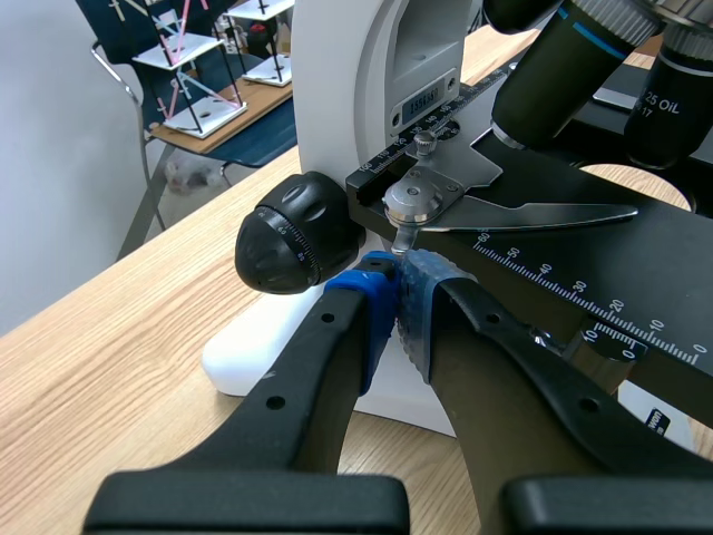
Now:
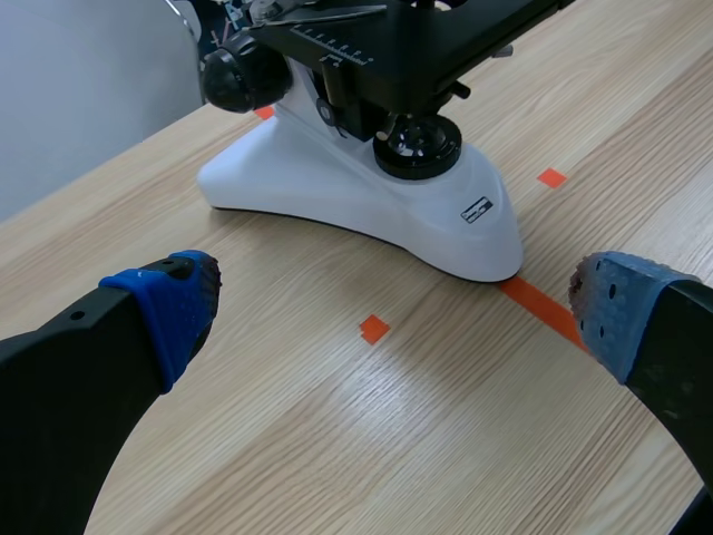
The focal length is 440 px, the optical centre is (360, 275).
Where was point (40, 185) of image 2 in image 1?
out of view
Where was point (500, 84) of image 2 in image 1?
hidden
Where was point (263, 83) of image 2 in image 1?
[333, 256]
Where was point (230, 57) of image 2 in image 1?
[282, 221]
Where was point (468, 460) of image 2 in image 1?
out of view
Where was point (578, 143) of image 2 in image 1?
hidden
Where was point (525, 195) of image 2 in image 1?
hidden
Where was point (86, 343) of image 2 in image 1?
on the gripper
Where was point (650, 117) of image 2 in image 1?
out of view
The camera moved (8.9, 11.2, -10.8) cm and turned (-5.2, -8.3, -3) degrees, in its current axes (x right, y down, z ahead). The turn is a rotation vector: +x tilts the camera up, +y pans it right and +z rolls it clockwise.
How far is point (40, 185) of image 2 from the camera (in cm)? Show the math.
Match in image 1: out of view, so can't triangulate
Depth by eye ≈ 114.7 cm
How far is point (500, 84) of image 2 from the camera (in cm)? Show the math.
Match in image 1: hidden, so can't triangulate
Depth by eye ≈ 48.0 cm
